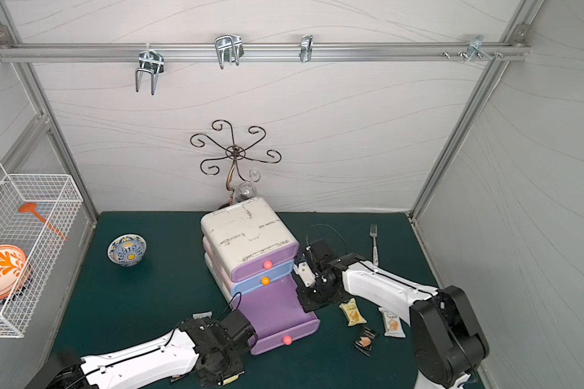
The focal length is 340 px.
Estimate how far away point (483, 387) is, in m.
0.856
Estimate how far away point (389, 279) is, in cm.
60.5
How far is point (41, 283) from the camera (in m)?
0.653
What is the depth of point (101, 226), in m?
1.211
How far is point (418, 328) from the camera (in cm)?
50.7
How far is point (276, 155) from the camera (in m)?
0.948
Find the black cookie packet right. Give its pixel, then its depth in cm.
(364, 343), 91.0 cm
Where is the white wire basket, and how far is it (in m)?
(2, 246), 0.643 m
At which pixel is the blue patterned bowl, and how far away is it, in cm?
(126, 250), 110.3 cm
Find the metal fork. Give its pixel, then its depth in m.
(374, 230), 1.197 m
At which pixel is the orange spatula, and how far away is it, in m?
(29, 207), 0.794 m
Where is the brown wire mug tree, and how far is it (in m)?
(238, 156), 0.943 m
